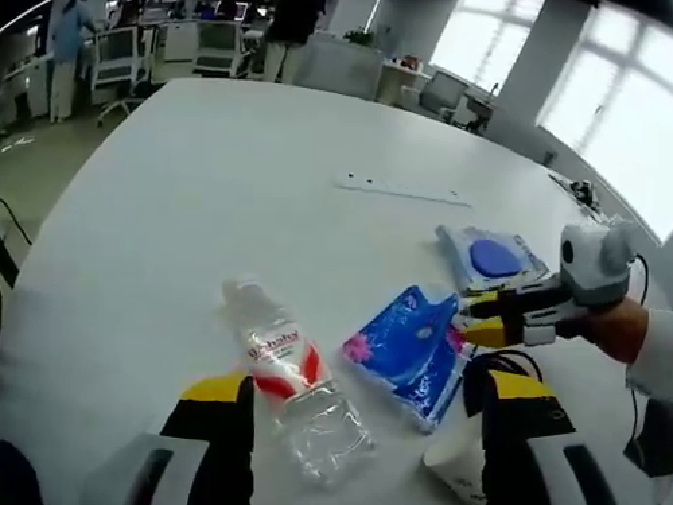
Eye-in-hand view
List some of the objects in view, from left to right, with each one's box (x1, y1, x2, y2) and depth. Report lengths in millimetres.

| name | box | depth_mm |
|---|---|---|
| office chair | [194, 20, 244, 78] | 1743 |
| clear plastic bottle | [222, 279, 374, 486] | 154 |
| office chair | [295, 35, 384, 101] | 1274 |
| green potted plant | [343, 28, 374, 47] | 2711 |
| office chair | [398, 70, 468, 124] | 2662 |

